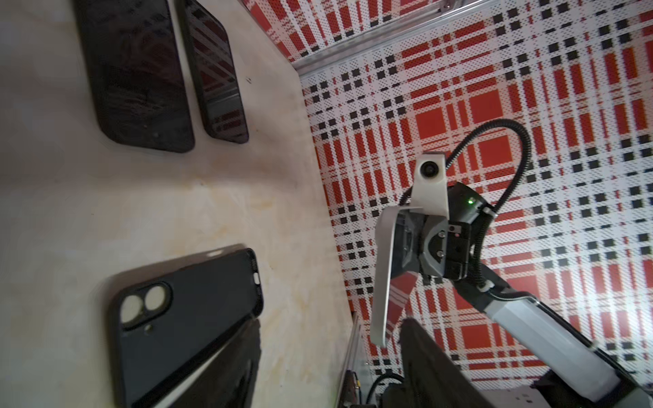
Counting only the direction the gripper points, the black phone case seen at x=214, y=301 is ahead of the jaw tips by 94 millimetres.
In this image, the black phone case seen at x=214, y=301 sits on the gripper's left.
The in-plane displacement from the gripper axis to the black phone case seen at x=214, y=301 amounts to 107 millimetres left and 87 millimetres down.
